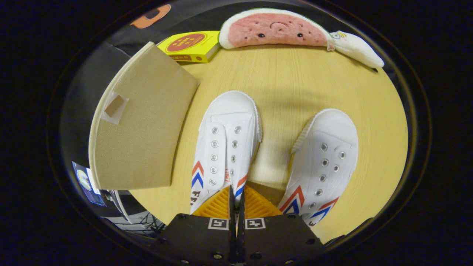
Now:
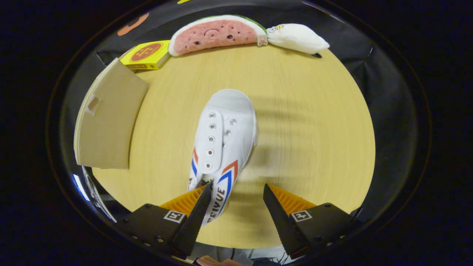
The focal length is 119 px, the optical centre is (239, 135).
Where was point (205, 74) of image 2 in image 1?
[283, 77]
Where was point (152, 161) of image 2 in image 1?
hidden
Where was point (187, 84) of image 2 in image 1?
[263, 87]
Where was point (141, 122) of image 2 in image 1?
[193, 130]
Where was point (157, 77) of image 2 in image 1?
[208, 72]
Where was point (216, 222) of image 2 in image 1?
hidden
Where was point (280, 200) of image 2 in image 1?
on the gripper
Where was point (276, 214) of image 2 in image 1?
on the gripper
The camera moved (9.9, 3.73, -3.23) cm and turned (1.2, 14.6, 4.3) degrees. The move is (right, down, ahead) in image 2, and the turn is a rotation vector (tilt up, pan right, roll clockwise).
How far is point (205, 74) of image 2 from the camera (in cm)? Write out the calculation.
Match in image 1: (283, 77)
Lens distortion: too large to triangulate
Estimated depth ≈ 22.4 cm
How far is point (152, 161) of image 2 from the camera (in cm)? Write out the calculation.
Match in image 1: hidden, so can't triangulate
Estimated depth ≈ 17.9 cm
